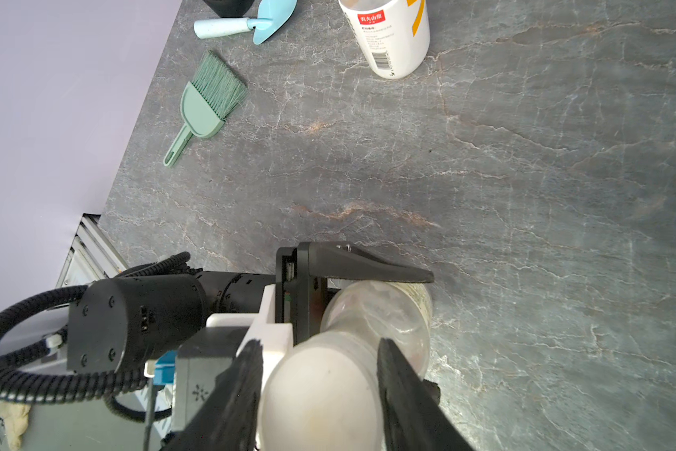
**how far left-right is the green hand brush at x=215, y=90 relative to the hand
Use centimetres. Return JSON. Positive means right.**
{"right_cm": -17}

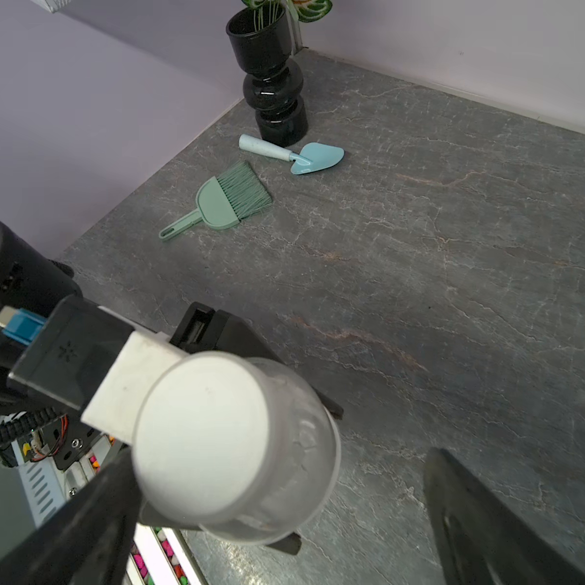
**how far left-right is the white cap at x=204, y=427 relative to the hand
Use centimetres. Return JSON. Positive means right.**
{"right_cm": -2}

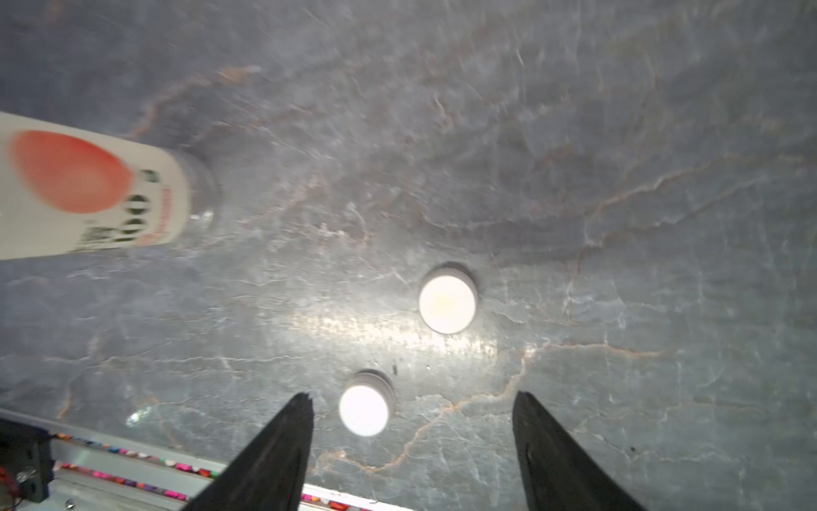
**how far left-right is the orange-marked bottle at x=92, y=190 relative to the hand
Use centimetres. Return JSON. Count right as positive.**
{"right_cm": -16}

